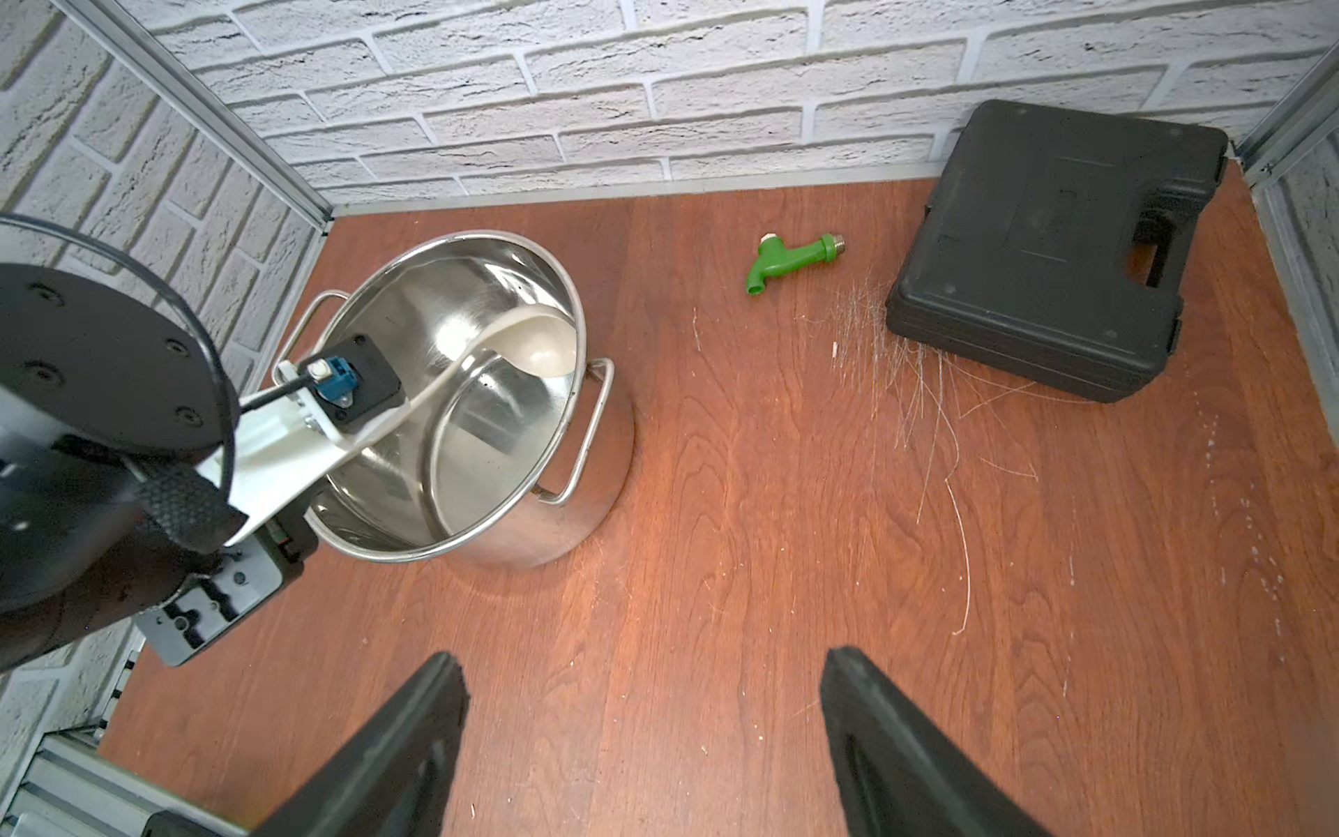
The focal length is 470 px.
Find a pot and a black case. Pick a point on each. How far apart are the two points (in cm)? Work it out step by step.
Pot: at (504, 460), depth ≈ 51.4 cm
Black case: at (1057, 187), depth ≈ 40.8 cm
Offset across the image ≈ 56.4 cm
Depth offset = 51.4 − 40.8 = 10.6 cm
Distance = √(offset across the image² + depth offset²) = √(56.4² + 10.6²) = 57.4 cm
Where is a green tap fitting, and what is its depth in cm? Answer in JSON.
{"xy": [778, 259], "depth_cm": 50.4}
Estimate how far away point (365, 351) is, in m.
0.213
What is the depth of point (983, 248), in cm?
40.4
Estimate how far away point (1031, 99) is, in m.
0.461
